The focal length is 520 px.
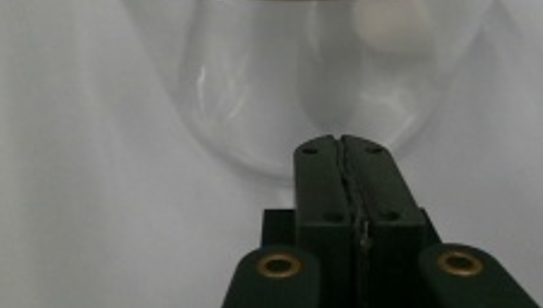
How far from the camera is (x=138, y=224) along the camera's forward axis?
0.135 meters

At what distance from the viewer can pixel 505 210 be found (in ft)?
0.425

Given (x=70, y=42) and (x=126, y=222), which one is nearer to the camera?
(x=126, y=222)

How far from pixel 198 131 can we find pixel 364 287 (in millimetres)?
76

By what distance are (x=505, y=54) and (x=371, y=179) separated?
0.082 m

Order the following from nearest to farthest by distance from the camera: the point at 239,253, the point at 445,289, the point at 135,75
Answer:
the point at 445,289 → the point at 239,253 → the point at 135,75

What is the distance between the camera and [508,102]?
141 mm

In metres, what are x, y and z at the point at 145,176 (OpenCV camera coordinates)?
(-0.033, 0.006, 0.140)

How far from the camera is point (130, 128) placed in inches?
5.71

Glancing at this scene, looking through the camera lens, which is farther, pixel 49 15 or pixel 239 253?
pixel 49 15

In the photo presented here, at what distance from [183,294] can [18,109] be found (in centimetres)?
7.1

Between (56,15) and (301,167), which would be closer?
(301,167)

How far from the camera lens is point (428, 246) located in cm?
7.8

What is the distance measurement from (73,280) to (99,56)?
0.064 meters

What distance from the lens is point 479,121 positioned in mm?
139

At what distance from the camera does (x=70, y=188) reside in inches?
5.49

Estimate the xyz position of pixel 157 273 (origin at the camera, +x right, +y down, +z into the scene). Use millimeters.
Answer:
(-28, 29, 130)

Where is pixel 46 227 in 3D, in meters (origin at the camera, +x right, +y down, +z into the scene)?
(-0.057, 0.019, 0.136)

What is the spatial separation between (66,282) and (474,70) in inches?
4.79

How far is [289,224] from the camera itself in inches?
3.48

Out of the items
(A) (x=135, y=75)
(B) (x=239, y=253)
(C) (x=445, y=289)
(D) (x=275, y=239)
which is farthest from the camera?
(A) (x=135, y=75)

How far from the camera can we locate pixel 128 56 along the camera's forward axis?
153 mm
